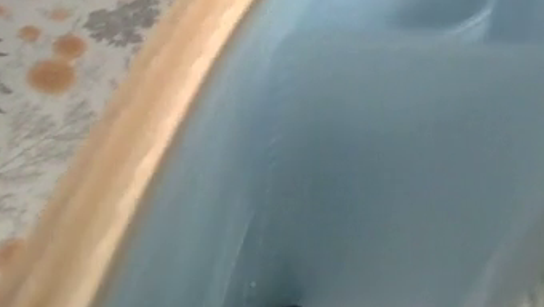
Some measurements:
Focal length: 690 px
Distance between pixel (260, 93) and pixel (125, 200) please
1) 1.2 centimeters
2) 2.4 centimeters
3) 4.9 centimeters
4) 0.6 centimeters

2

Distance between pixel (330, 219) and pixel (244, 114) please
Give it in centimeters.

2.8 centimeters

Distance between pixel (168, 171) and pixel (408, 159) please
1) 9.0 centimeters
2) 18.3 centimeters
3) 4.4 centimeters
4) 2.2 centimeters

3

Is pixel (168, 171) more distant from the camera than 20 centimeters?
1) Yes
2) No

2

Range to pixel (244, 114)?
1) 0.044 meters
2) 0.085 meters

2

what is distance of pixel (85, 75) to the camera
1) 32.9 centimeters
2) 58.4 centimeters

2

